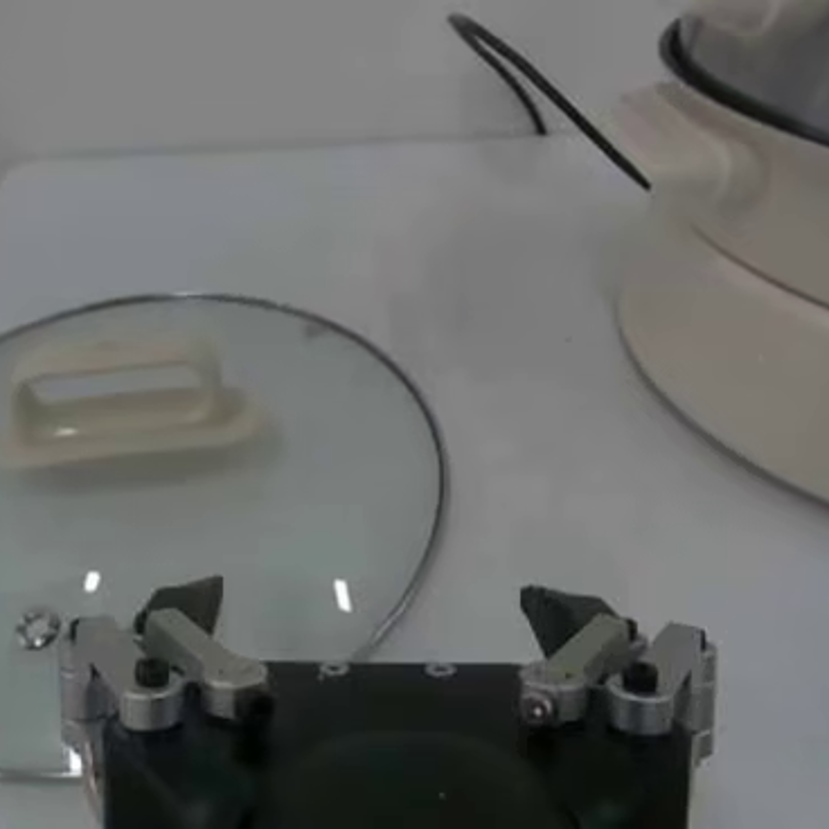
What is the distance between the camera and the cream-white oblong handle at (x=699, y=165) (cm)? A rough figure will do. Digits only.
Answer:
28
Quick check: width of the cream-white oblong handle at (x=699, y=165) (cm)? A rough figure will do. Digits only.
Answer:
3
